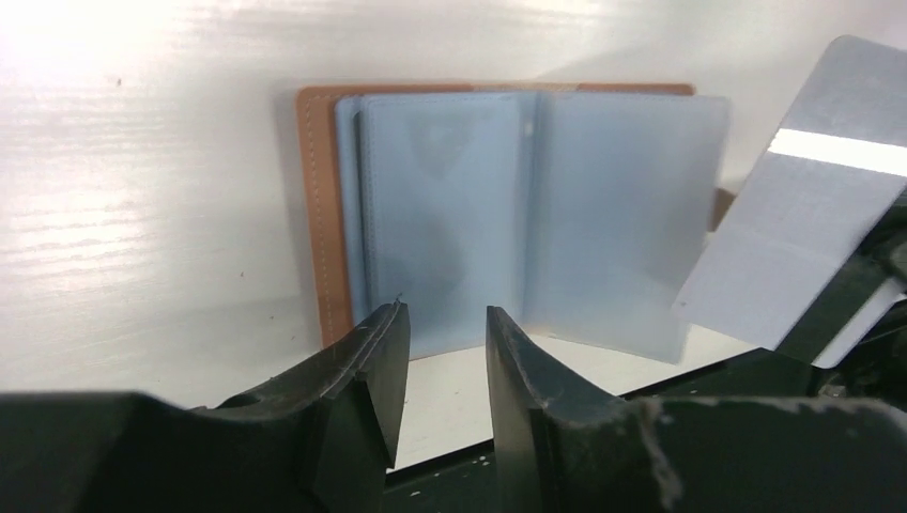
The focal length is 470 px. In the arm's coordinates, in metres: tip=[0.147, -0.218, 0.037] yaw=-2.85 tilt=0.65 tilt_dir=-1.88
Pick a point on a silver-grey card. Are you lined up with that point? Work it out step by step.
Silver-grey card: pixel (792, 235)
Going straight down, the gripper lands at: (420, 283)
Offset right in the picture ≈ 0.089 m
Offset up in the picture ≈ 0.029 m
Picture right, in the arm's axes = (cos(yaw), sin(yaw)) = (cos(-2.85), sin(-2.85)) = (-0.958, -0.287)
Picture up, in the arm's axes = (-sin(yaw), cos(yaw)) = (0.287, -0.958)
Move = offset right * picture right + offset up * picture up = 0.089 * (-0.958, -0.287) + 0.029 * (0.287, -0.958) = (-0.077, -0.053) m
Target = tip + move = (0.147, -0.218) + (-0.077, -0.053) = (0.070, -0.271) m
Distance to move = sqrt((-0.077)^2 + (-0.053)^2) = 0.093 m
Lined up (within 0.02 m)? 0.093 >= 0.02, so no
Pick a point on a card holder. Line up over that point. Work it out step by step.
Card holder: pixel (481, 235)
Going straight down, the gripper lands at: (420, 283)
Offset right in the picture ≈ 0.025 m
Offset up in the picture ≈ 0.014 m
Picture right, in the arm's axes = (cos(yaw), sin(yaw)) = (cos(-2.85), sin(-2.85)) = (-0.958, -0.287)
Picture up, in the arm's axes = (-sin(yaw), cos(yaw)) = (0.287, -0.958)
Move = offset right * picture right + offset up * picture up = 0.025 * (-0.958, -0.287) + 0.014 * (0.287, -0.958) = (-0.020, -0.021) m
Target = tip + move = (0.147, -0.218) + (-0.020, -0.021) = (0.127, -0.239) m
Distance to move = sqrt((-0.020)^2 + (-0.021)^2) = 0.029 m
Lined up before the move (within 0.02 m)? 0.029 >= 0.02, so no
